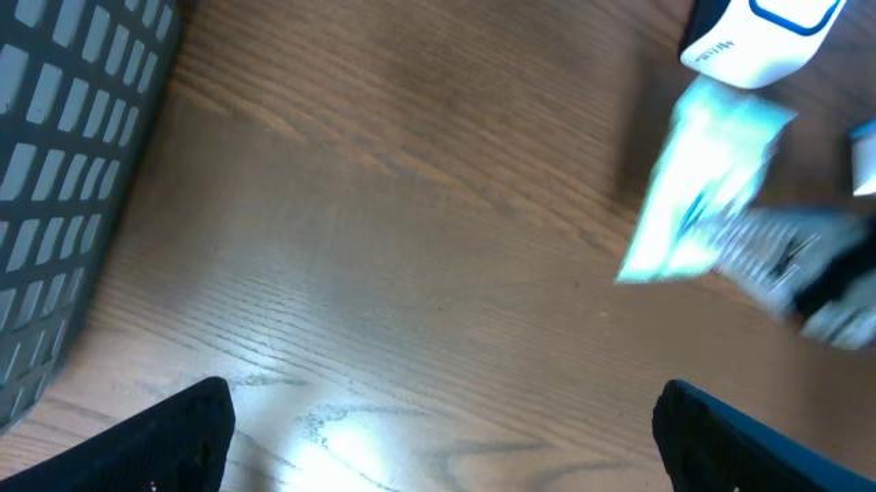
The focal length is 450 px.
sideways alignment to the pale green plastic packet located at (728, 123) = right: 19.7 cm
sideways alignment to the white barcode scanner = right: 25.0 cm
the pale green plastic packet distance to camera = 30.1 cm
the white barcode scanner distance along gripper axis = 31.9 cm
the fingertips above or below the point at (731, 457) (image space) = above
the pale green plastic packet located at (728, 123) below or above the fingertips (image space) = above
